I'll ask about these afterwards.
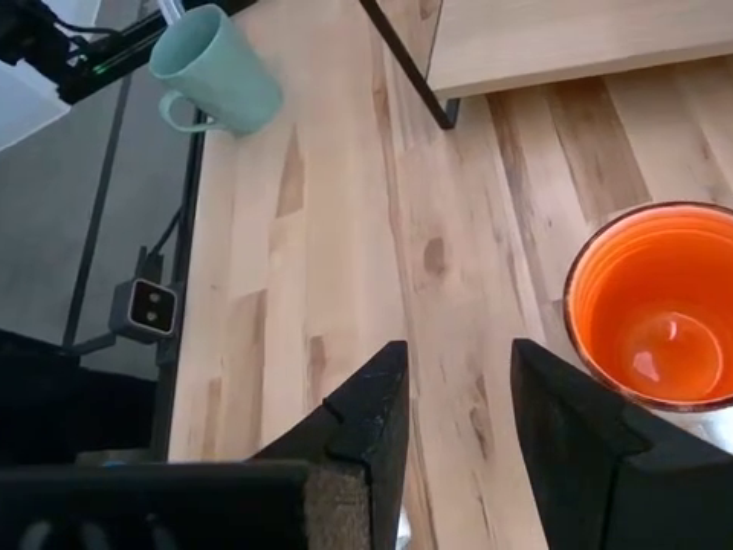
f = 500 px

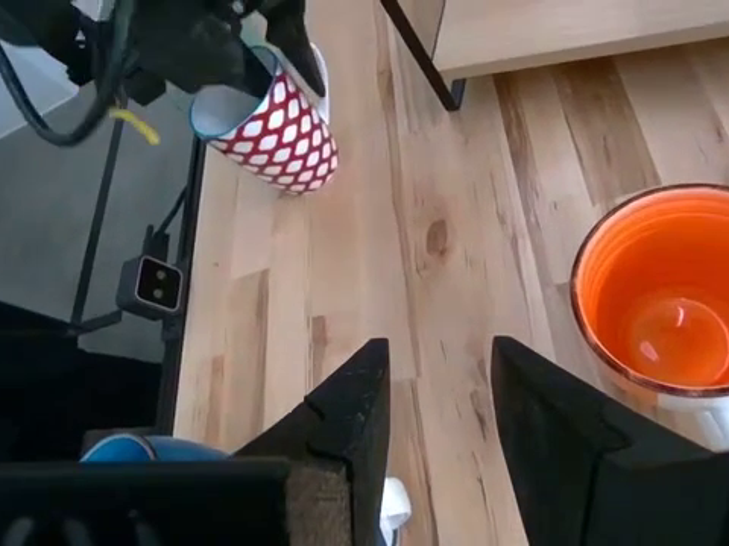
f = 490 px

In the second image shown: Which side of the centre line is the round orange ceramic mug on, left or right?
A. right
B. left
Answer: A
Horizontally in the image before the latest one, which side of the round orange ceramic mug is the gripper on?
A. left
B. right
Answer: A
